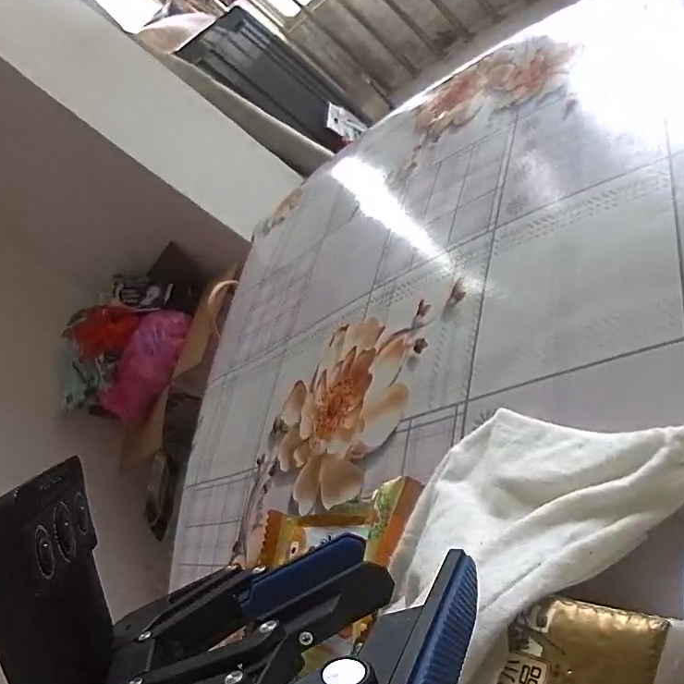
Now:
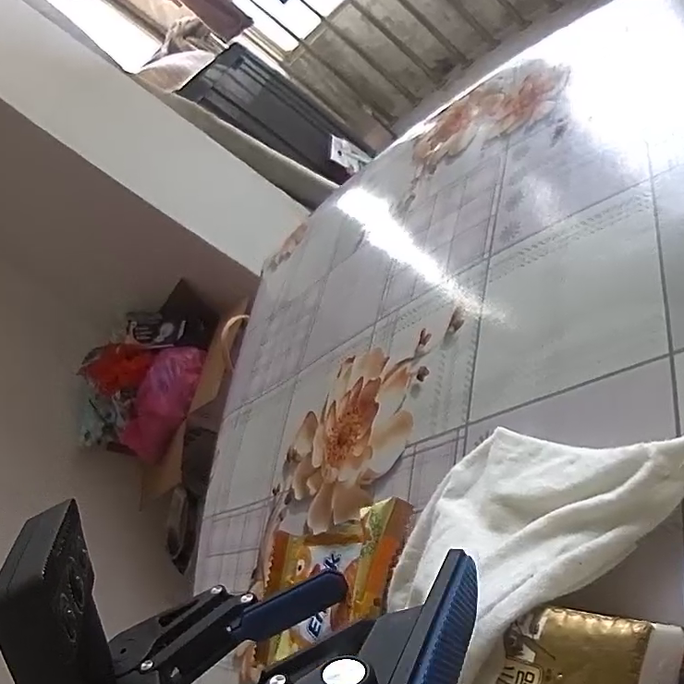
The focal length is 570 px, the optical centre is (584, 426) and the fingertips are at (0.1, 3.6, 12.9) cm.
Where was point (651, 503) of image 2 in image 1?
[665, 491]
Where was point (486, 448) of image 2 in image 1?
[488, 430]
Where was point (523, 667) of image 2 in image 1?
[529, 662]
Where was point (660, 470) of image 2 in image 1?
[676, 456]
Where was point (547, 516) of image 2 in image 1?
[555, 502]
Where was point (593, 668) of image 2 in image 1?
[606, 665]
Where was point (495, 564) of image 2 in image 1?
[499, 550]
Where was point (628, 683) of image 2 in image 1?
[643, 681]
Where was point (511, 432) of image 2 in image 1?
[514, 413]
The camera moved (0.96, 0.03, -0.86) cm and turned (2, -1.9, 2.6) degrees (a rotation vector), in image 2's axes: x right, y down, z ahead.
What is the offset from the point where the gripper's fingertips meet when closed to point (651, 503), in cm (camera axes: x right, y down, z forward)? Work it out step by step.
Match in image 1: (665, 491)
Lens distortion: small
With the camera's turn undone = (665, 491) rotated by (-2, 1.9, -2.6) degrees = (688, 507)
Parallax in x = 688 - 651 = 37 px
Pixels from centre = 688 - 584 = 104 px
Depth = (focal length · move right - pixels from centre · move ahead) / parallax = (570 · 0.96 - 104 · (-0.86)) / 37 = (547.2 - (-89.44)) / 37 = 636.64 / 37 = 17.2 cm
Right of the camera = (x - centre x) · depth / focal length = (651 - 584) · 17.2 / 570 = 2.0 cm
Down from the camera = (y - centre y) · depth / focal length = (503 - 426) · 17.2 / 570 = 2.3 cm
Offset = (right, down, depth) - fingertips = (2.0, 2.3, 17.2) - (0.1, 3.6, 12.9) = (1.9, -1.3, 4.3) cm
Between the fingers? no
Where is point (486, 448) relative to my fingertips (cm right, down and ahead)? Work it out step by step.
Match in image 1: (488, 430)
Lens distortion: small
With the camera's turn undone = (488, 430) rotated by (-2, 1.9, -2.6) degrees = (508, 454)
Parallax in x = 508 - 486 = 22 px
Pixels from centre = 508 - 584 = -76 px
Depth = (focal length · move right - pixels from centre · move ahead) / parallax = (570 · 0.96 - (-76) · (-0.86)) / 22 = (547.2 - 65.36) / 22 = 481.84 / 22 = 21.9 cm
Right of the camera = (x - centre x) · depth / focal length = (486 - 584) · 21.9 / 570 = -3.8 cm
Down from the camera = (y - centre y) · depth / focal length = (448 - 426) · 21.9 / 570 = 0.8 cm
Offset = (right, down, depth) - fingertips = (-3.8, 0.8, 21.9) - (0.1, 3.6, 12.9) = (-3.9, -2.8, 9.0) cm
Between the fingers? no
